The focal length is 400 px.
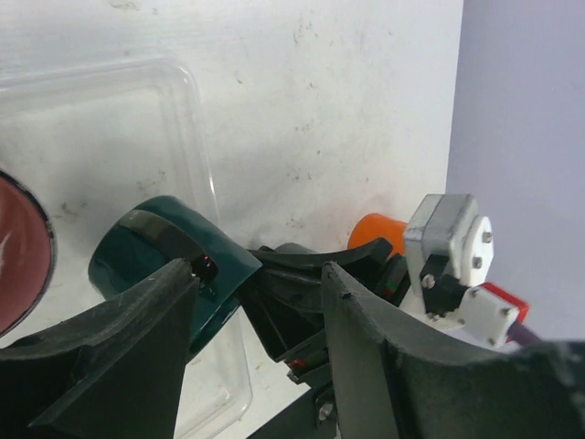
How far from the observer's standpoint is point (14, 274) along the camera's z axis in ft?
0.635

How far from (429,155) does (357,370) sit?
1.944ft

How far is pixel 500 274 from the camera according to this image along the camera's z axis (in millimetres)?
733

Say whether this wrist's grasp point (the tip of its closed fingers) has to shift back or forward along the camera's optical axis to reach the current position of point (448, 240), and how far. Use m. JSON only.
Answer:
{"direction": "forward", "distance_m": 0.022}

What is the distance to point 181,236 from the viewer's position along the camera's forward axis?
22.7 centimetres

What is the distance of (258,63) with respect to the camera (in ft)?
1.205

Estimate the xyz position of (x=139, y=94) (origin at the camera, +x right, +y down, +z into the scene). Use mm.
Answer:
(-118, -96, 298)

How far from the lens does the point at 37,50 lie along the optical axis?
0.804 feet

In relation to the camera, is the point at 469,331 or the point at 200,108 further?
the point at 200,108

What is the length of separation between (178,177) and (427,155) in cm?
42.2

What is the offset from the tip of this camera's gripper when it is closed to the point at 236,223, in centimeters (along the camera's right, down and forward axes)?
(-4.3, -1.5, 24.8)

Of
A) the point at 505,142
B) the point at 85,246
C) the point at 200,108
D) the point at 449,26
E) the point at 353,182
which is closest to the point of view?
the point at 85,246

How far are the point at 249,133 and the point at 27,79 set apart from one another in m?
0.187

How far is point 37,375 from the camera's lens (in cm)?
4.9

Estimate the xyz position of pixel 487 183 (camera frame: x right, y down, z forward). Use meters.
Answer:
(0.334, -0.062, 0.698)

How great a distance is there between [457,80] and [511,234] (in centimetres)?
27.9

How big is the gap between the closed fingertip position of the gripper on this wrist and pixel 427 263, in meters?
0.078

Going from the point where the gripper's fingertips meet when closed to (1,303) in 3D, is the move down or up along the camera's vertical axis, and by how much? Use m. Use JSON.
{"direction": "down", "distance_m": 0.022}

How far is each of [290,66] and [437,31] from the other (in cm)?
28.1

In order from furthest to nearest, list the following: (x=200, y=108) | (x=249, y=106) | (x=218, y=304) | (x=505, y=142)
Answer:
(x=505, y=142)
(x=249, y=106)
(x=200, y=108)
(x=218, y=304)

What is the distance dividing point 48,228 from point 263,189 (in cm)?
25.7

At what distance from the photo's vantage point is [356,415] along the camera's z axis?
0.288ft

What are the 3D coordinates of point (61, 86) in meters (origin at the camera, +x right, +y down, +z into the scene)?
(-0.158, -0.091, 0.260)

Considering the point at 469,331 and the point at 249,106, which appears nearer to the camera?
the point at 469,331

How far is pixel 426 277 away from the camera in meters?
0.177

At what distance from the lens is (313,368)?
0.250 metres

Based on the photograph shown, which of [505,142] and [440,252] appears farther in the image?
[505,142]
